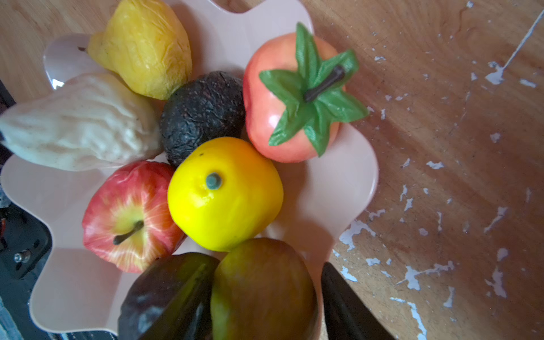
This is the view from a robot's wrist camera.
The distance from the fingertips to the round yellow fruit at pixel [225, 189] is 0.04 m.
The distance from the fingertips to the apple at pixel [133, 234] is 0.09 m.
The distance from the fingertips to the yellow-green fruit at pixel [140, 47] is 0.13 m.
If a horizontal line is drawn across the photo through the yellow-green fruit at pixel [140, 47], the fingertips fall below it.
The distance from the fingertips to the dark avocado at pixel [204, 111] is 0.10 m.
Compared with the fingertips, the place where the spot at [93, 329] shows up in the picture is lower.
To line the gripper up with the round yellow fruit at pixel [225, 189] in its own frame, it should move 0.02 m left and 0.04 m up.
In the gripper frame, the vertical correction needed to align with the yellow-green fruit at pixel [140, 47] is 0.09 m up.
